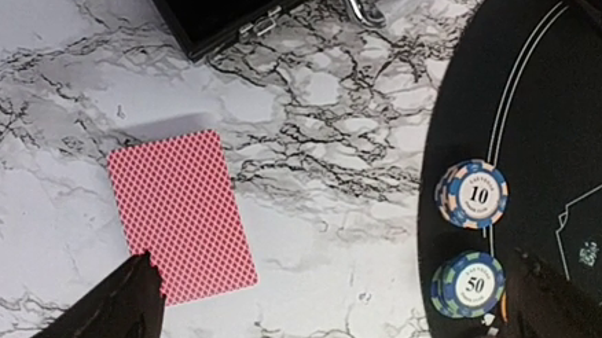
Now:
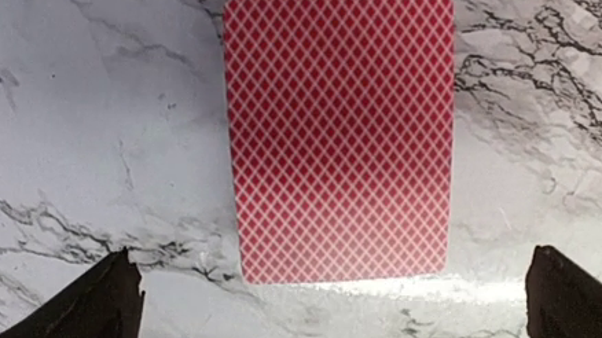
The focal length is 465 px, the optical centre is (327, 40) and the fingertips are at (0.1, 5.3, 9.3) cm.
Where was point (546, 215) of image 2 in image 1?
[328, 245]
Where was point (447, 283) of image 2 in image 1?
[277, 300]
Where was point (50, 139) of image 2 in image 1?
[26, 251]
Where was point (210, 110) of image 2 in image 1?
[112, 218]
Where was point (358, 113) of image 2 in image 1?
[187, 204]
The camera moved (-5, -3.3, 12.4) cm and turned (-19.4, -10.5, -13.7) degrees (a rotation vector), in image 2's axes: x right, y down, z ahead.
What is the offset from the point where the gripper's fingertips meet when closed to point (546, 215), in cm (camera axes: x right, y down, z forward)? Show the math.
Same point in image 1: (328, 245)
Lens distortion: too large to triangulate
Depth ≈ 15.0 cm
Right of the camera ≈ 8.1 cm
Down from the camera ≈ 6.4 cm
Offset = (right, down, depth) − fingertips = (8.1, 6.4, 15.0) − (0.1, 5.3, 9.3) = (8.0, 1.1, 5.7) cm
Would the fingertips close on that exact spot? no
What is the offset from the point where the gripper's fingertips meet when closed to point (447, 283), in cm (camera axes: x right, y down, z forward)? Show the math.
Same point in image 1: (277, 300)
Lens distortion: large, but it has little effect on this depth
Without the rotation = (277, 300) rotated by (19.4, 10.5, 13.7) degrees = (328, 113)
Disparity in y = 113 − 283 = -170 px
Pixels from centre = 113 − 40 = 73 px
Depth = (focal length × move down − pixels from centre × move ahead) ÷ disparity = (465 × (-3.3) − 73 × 12.4) ÷ (-170) = (-1534.5 − 905.2) ÷ (-170) = -2439.7 ÷ (-170) = 14.4 cm
Right of the camera ≈ 4.2 cm
Down from the camera ≈ 8.5 cm
Offset = (right, down, depth) − fingertips = (4.2, 8.5, 14.4) − (0.1, 5.3, 9.3) = (4.1, 3.2, 5.1) cm
Would the fingertips close on that exact spot? no
